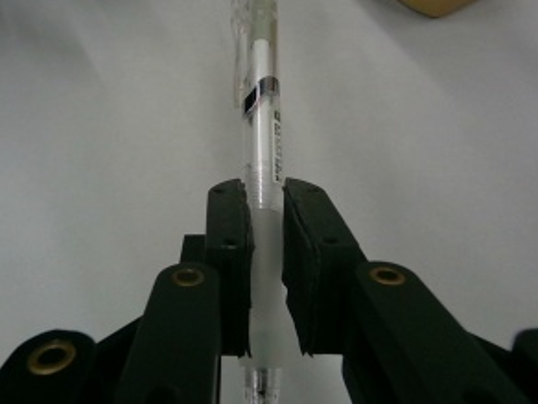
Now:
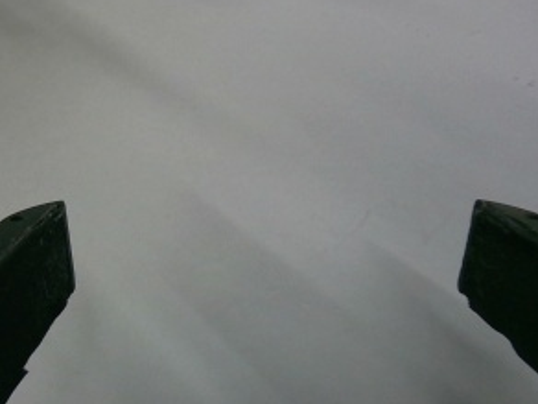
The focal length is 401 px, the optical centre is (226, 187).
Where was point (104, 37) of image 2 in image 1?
[334, 112]
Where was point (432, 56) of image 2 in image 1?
out of view
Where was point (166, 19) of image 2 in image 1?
[408, 111]
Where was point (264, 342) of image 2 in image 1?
out of view
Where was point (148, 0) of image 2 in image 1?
[389, 75]
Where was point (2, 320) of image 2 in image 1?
on the gripper
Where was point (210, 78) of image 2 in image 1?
[448, 214]
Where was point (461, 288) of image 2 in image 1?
on the gripper
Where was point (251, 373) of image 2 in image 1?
out of view
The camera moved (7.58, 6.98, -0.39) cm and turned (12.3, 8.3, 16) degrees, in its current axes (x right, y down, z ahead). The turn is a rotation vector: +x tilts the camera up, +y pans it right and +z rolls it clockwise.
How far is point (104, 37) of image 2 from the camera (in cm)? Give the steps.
Match in image 1: (334, 112)
Lens distortion: small
Without the rotation = (334, 112) rotated by (-12.3, -8.3, -16) degrees = (261, 181)
Disparity in x = 261 - 104 = 157 px
Pixels from centre = 261 - 226 = 35 px
Depth = (focal length · move right - pixels from centre · move ahead) / disparity = (401 · 7.58 - 35 · (-0.39)) / 157 = (3039.58 - (-13.65)) / 157 = 3053.23 / 157 = 19.4 cm
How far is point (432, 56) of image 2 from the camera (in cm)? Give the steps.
Match in image 1: out of view, so can't triangulate
Depth ≈ 15.8 cm
